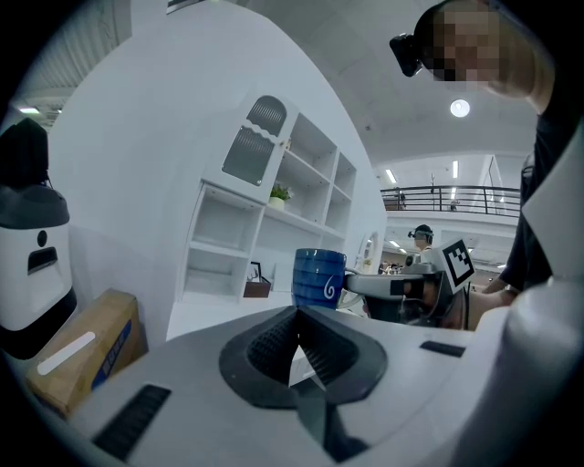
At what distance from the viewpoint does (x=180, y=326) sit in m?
0.33

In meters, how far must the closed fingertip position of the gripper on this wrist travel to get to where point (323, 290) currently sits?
0.07

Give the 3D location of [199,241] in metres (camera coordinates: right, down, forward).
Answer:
(-0.515, 0.037, 0.669)

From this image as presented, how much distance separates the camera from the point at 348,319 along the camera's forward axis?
8.0 centimetres

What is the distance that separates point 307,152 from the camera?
1027 mm

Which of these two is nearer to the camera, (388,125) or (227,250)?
(227,250)

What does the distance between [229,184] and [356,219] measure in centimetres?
145.9

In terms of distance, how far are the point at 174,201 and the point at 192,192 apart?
78 mm

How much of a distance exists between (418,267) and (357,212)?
1.55m

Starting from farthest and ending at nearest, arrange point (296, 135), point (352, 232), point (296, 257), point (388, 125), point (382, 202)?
point (388, 125) → point (382, 202) → point (352, 232) → point (296, 135) → point (296, 257)

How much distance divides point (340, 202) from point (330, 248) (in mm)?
408

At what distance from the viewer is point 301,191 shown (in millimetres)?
1041

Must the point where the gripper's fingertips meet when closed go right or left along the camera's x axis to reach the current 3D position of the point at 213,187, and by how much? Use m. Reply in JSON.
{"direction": "left", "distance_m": 0.331}

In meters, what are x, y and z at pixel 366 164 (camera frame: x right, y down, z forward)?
(1.037, -0.997, 1.704)

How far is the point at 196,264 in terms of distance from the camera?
668mm

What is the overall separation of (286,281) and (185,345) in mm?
1016

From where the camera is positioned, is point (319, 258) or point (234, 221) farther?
point (234, 221)

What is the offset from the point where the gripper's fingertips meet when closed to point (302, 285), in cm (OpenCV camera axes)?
(0.4, 1.5, 6.8)

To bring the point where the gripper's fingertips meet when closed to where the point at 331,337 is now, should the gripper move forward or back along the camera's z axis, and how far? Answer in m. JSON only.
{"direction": "back", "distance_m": 0.041}

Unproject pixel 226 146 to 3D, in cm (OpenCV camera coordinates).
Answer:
(-28.1, -37.3, 49.0)

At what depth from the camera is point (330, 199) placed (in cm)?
111.9

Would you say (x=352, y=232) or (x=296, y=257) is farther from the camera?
(x=352, y=232)

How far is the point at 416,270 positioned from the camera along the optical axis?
6.46 inches

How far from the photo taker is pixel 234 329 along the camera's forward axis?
0.225ft

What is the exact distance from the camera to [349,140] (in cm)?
139.7

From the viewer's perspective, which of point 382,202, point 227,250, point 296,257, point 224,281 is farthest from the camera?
point 382,202

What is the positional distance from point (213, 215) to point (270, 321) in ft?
2.54
